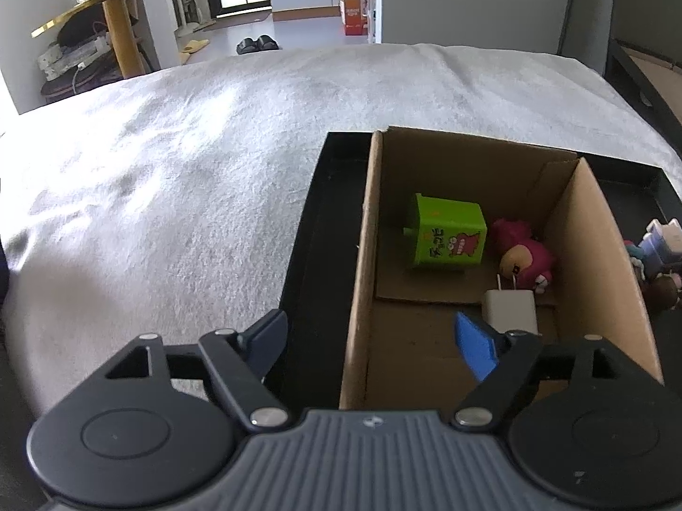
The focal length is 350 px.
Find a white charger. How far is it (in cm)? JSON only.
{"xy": [510, 308], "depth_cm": 21.9}
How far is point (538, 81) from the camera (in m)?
0.53
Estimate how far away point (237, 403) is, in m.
0.06
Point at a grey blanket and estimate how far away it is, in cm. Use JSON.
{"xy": [188, 182], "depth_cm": 35.5}
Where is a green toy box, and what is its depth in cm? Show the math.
Position in the image: (446, 238)
Edges: (439, 265), (450, 199)
Apparent size = sqrt((450 - 439)^2 + (265 - 199)^2) = 67 px
Physical size ≈ 4.7 cm
Depth = focal length * physical size / apparent size = 350 * 4.7 / 67 = 24.6 cm
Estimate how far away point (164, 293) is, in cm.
25.6
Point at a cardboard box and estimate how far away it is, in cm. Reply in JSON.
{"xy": [606, 257], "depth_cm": 18.0}
